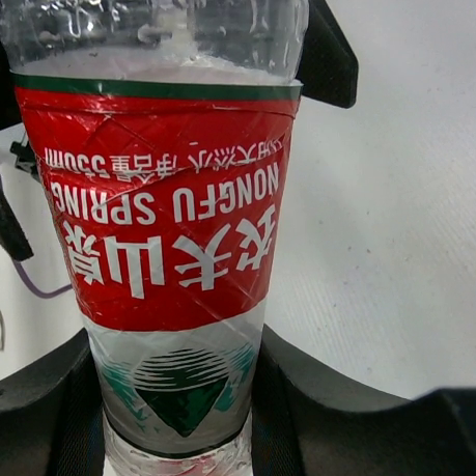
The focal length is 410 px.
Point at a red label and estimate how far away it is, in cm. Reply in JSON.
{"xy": [164, 187], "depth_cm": 6.6}
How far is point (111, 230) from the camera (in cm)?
7.1
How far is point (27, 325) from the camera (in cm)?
61.1
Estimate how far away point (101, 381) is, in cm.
9.9
